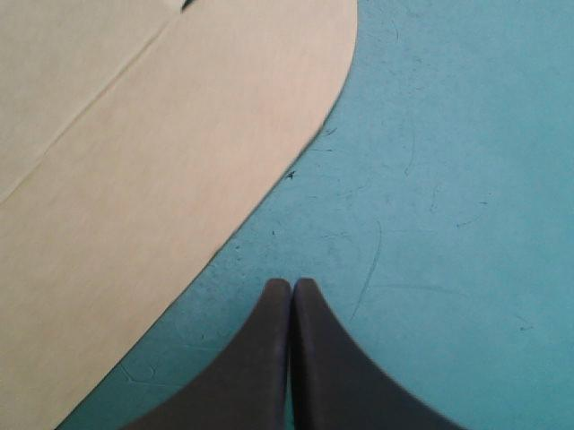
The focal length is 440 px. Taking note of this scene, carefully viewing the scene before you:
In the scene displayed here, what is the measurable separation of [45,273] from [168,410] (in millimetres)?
171

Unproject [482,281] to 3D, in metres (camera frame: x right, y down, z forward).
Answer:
(0.096, 0.043, 0.218)

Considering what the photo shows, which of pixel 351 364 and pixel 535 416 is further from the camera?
pixel 535 416

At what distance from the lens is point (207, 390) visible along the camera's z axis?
6.9cm

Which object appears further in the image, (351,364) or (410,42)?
(410,42)

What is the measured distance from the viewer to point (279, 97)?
0.777 ft

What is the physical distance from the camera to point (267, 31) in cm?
24.6

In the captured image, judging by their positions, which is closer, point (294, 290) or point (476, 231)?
point (294, 290)

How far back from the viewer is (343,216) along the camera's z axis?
22.4cm

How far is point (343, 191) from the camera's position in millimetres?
227

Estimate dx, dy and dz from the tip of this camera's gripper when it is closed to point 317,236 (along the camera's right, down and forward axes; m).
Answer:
(0.015, -0.011, 0.098)

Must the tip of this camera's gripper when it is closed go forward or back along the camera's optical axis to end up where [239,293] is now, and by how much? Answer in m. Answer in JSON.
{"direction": "forward", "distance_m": 0.095}

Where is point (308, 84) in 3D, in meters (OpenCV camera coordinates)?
(0.013, -0.060, 0.240)

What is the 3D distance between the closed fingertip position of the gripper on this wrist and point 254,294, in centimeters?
9.3

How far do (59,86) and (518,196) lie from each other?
23.9 centimetres

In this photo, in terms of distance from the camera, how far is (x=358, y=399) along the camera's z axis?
0.067m

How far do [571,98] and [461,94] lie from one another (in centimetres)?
6.1

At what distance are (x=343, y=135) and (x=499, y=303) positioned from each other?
0.112 metres

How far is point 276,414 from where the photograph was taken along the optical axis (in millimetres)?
63

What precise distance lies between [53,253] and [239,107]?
0.112 m

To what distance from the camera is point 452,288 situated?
216 millimetres

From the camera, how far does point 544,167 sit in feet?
0.773

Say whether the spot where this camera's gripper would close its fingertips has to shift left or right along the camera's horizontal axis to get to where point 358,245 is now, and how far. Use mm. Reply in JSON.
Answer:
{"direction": "right", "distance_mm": 35}

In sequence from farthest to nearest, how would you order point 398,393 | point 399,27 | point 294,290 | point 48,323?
point 399,27 > point 48,323 > point 294,290 > point 398,393

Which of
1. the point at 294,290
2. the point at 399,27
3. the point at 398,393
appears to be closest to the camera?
the point at 398,393

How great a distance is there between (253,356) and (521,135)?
0.216 meters

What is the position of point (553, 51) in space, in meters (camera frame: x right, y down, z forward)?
(0.153, -0.082, 0.255)
